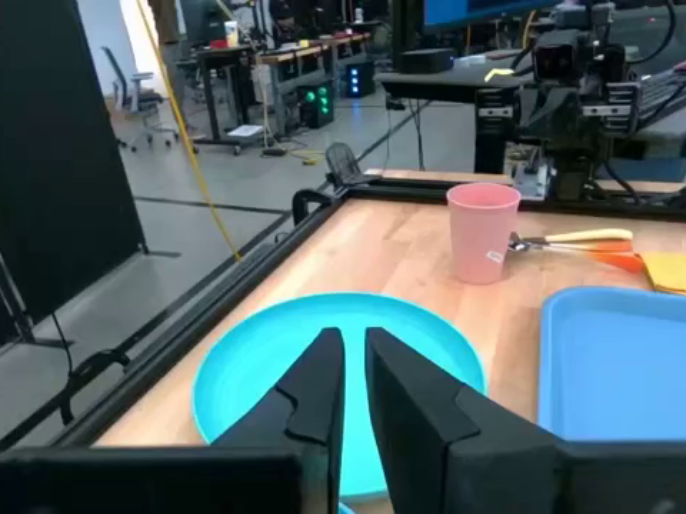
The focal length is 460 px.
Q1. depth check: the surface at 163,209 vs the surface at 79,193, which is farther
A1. The surface at 163,209.

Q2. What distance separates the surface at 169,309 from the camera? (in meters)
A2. Roughly 2.13 m.

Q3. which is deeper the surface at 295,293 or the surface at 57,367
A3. The surface at 57,367.

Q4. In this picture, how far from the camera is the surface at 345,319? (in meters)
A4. Roughly 0.50 m.

